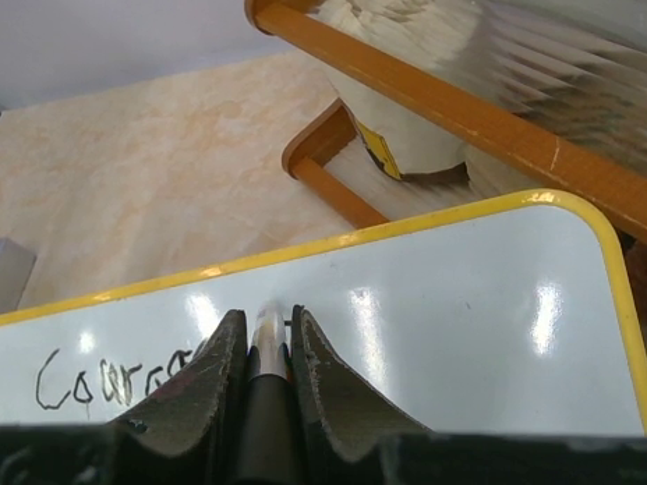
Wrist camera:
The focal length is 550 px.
Estimate how far from the lens pixel (244,52) is.
(A) 4074 millimetres (B) 656 millimetres (C) 2216 millimetres (D) 1205 millimetres
(B) 656 millimetres

Give me the range from the camera to pixel (398,339).
(A) 220 millimetres (B) 358 millimetres
(A) 220 millimetres

As seen in the photo, which lies farther from the camera: pixel (140,325) or pixel (412,56)?
(A) pixel (412,56) (B) pixel (140,325)
(A) pixel (412,56)

How far away from the viewer does pixel (642,17) sit?
(A) 116 millimetres (B) 238 millimetres
(B) 238 millimetres

Depth of pixel (24,225) from the viewer?
(A) 210 millimetres (B) 649 millimetres (C) 1140 millimetres (D) 369 millimetres
(B) 649 millimetres

I want to know how far pixel (640,4) is from the camera.
(A) 122 millimetres (B) 63 millimetres (C) 234 millimetres
(C) 234 millimetres

